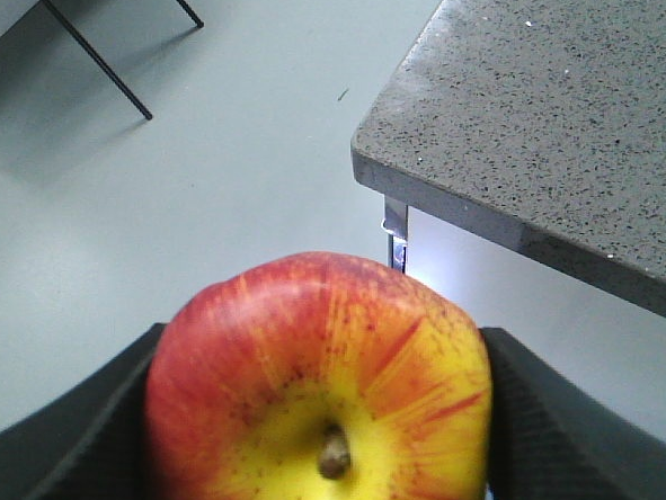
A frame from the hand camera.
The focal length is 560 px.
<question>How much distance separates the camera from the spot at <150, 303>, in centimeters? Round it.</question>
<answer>around 123 centimeters</answer>
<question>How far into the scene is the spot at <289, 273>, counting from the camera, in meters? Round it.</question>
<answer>around 0.10 meters</answer>
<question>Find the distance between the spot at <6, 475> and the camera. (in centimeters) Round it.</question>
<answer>around 7 centimeters</answer>
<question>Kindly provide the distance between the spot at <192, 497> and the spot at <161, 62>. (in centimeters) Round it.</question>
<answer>around 161 centimeters</answer>
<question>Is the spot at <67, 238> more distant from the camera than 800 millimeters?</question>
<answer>yes</answer>
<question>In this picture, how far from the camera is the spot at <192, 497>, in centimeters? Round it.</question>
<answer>around 9 centimeters</answer>
